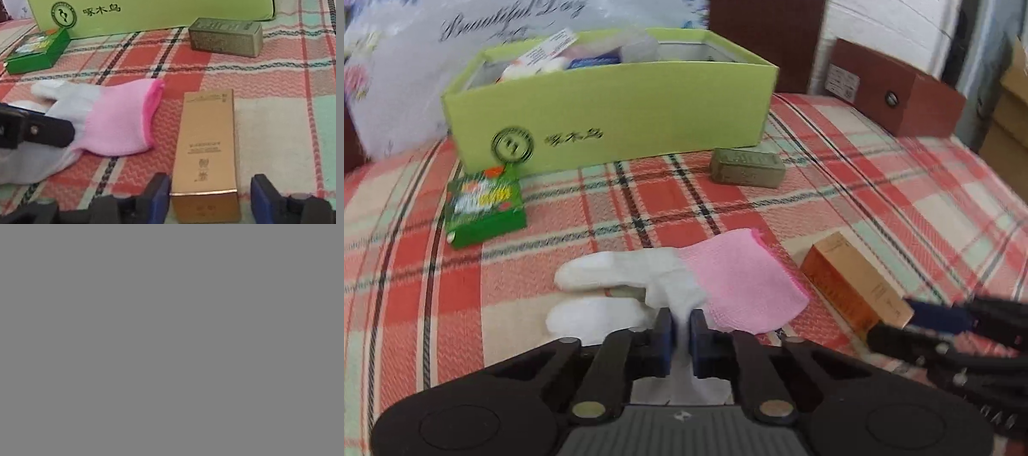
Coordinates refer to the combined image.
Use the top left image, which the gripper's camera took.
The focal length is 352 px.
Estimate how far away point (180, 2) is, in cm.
33.7
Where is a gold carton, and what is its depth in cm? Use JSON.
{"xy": [208, 143], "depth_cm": 17.6}
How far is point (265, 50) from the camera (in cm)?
29.3
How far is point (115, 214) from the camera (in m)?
0.08
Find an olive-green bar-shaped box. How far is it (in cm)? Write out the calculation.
Location: (226, 36)
Edge pixels: (188, 35), (263, 40)
Apparent size = √((263 - 188)² + (40 - 35)²) = 75 px
Actual size ≈ 6.4 cm
Depth = focal length · actual size / apparent size = 352 · 6.4 / 75 = 30.0 cm
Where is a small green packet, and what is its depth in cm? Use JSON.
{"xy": [37, 48], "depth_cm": 34.1}
